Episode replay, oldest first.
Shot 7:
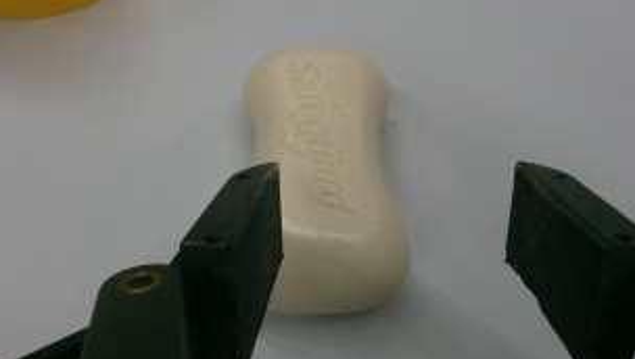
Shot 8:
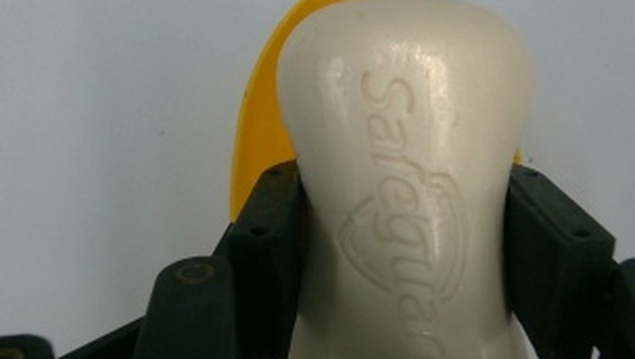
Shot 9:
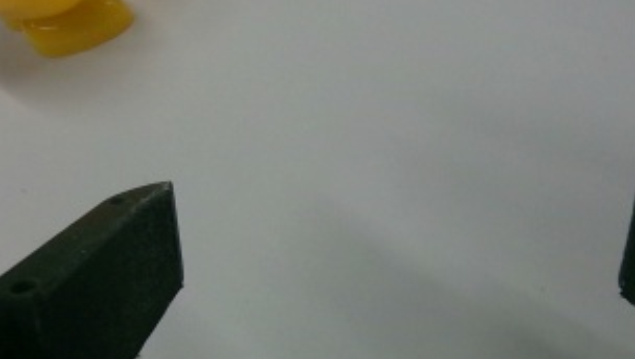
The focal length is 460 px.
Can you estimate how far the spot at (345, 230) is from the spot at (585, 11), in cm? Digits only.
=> 14.8
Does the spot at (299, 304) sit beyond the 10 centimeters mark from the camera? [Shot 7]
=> yes
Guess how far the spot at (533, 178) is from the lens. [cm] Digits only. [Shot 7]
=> 8.6
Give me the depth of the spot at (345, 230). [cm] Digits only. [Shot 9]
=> 15.0
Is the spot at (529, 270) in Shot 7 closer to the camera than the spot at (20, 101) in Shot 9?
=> yes
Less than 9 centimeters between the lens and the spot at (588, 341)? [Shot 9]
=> no
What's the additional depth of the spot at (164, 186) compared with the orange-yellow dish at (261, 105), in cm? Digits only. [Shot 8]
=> 6.5
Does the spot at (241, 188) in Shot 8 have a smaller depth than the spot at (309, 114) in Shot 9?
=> yes
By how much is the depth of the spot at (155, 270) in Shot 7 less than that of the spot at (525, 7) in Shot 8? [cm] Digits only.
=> 10.4
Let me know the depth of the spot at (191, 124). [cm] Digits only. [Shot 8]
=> 17.1
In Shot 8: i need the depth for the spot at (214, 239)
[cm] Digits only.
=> 16.9
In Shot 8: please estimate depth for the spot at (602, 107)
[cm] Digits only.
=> 17.0
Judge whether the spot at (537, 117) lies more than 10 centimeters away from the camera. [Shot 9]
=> yes
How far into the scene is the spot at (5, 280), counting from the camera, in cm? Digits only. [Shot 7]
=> 14.0
